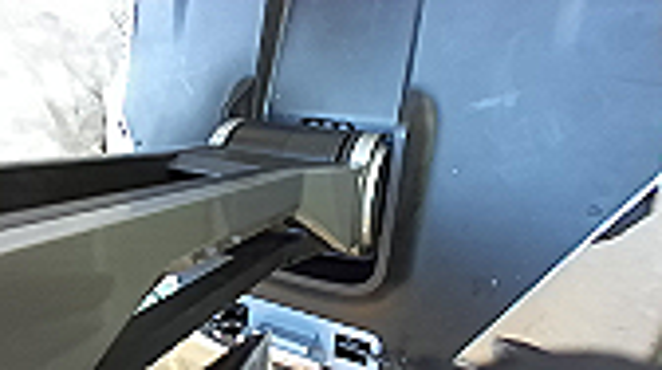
I'm trying to tell which is farther from the camera, pixel (277, 257) or pixel (608, 53). Answer in JSON.
Answer:
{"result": "pixel (608, 53)"}
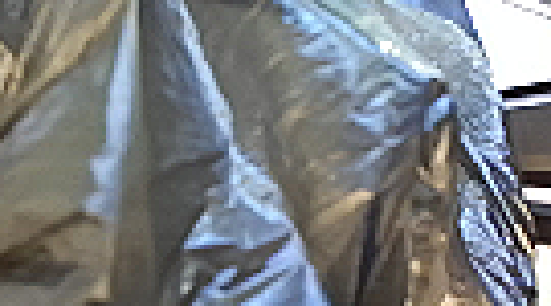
I'm trying to tell which is farther from the camera, pixel (455, 14) or pixel (508, 299). Answer in JSON.
Answer:
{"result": "pixel (455, 14)"}
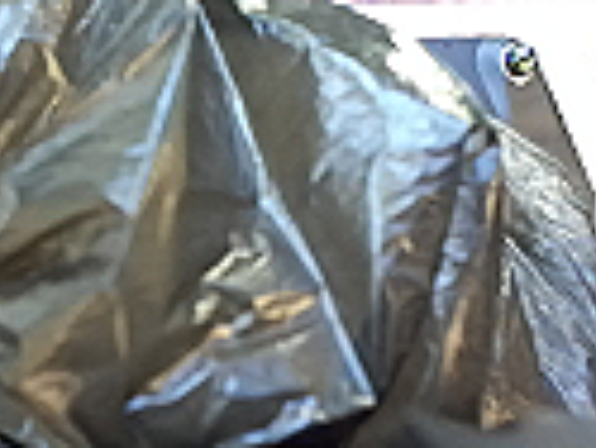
I'm trying to tell which is farther from the camera, pixel (503, 116) or pixel (555, 402). Answer in JSON.
Answer:
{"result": "pixel (503, 116)"}
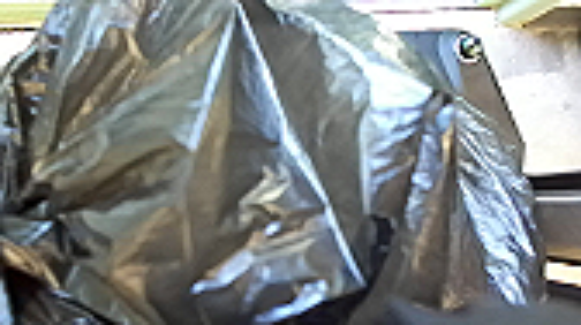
I'm trying to tell which is farther from the camera, pixel (551, 112) or pixel (420, 39). Answer in JSON.
Answer:
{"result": "pixel (551, 112)"}
